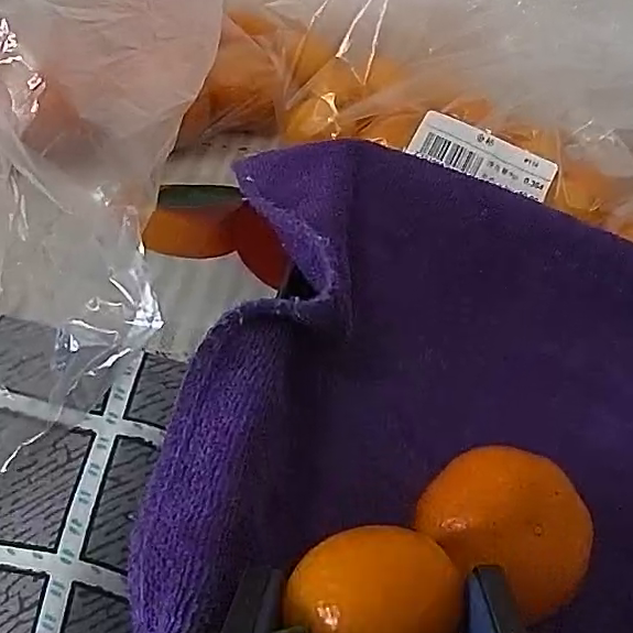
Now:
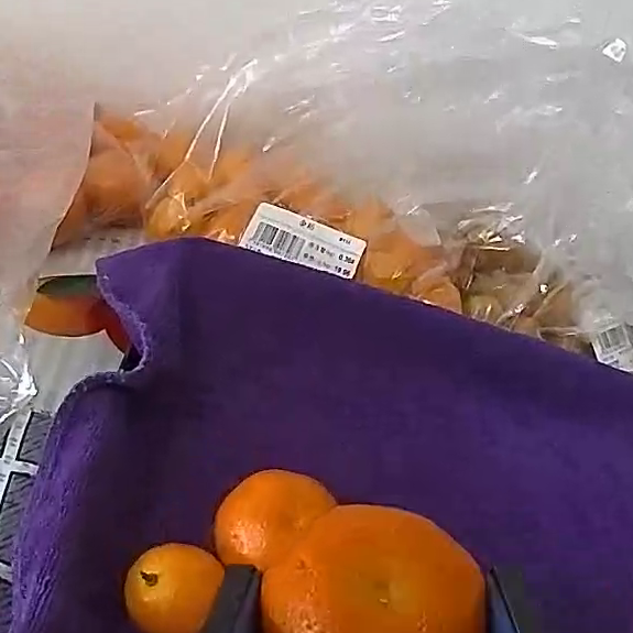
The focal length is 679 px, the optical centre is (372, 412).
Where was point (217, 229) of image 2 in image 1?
[376, 137]
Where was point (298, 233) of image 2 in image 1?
[475, 149]
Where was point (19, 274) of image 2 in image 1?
[135, 167]
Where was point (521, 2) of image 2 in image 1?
out of view
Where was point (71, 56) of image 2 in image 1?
out of view
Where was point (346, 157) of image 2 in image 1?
[524, 68]
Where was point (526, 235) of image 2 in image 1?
out of view
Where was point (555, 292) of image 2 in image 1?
out of view
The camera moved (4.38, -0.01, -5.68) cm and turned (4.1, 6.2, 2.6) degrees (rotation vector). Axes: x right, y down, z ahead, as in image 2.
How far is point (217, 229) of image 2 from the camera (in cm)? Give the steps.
Same point in image 1: (376, 137)
Lens distortion: too large to triangulate
Estimated depth ~ 30.9 cm
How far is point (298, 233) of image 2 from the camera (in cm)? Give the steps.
Same point in image 1: (475, 149)
Lens distortion: too large to triangulate
Estimated depth ~ 31.4 cm
